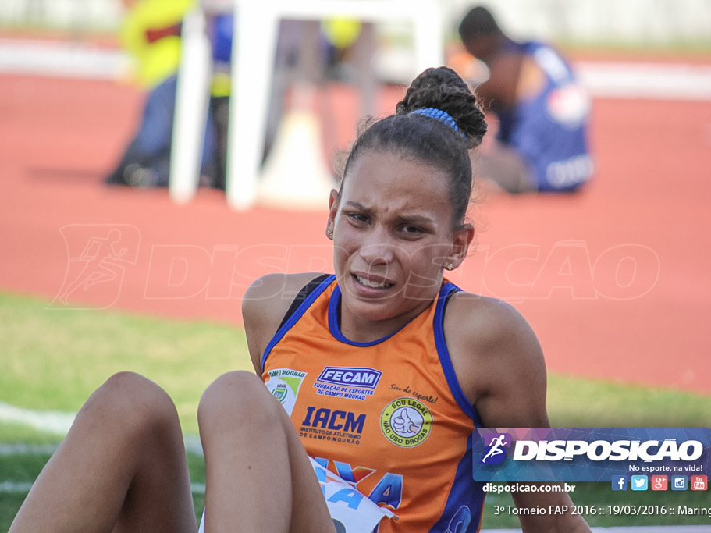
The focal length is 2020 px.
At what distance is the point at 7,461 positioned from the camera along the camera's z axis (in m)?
6.28

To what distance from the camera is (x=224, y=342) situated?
374 inches

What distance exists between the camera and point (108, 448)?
3556mm

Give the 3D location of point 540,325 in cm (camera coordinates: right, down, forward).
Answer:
(94, 30, 1028)

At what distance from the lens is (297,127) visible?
665 inches

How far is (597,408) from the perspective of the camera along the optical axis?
762cm

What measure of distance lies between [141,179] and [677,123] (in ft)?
41.7

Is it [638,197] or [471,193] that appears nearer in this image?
[471,193]

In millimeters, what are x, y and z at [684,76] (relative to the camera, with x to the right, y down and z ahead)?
(6128, -3543, 37576)

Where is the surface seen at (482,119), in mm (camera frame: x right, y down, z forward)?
(276, -320, 4376)

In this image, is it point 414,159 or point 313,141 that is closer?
point 414,159

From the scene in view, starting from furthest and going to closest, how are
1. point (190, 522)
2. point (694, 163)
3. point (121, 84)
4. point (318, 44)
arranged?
point (121, 84), point (694, 163), point (318, 44), point (190, 522)

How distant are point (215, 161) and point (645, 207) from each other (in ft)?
11.9

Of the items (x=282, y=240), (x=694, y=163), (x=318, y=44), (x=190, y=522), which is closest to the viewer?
(x=190, y=522)

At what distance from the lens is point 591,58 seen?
41.2 m

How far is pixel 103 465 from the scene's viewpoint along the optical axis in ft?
11.6

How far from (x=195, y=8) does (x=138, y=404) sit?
40.1 feet

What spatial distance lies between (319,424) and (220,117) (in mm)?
12917

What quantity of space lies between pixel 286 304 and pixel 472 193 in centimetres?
48

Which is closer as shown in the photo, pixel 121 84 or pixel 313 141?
pixel 313 141

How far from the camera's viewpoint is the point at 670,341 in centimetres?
970

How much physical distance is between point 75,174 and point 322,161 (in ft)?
8.33

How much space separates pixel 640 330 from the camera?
1009cm
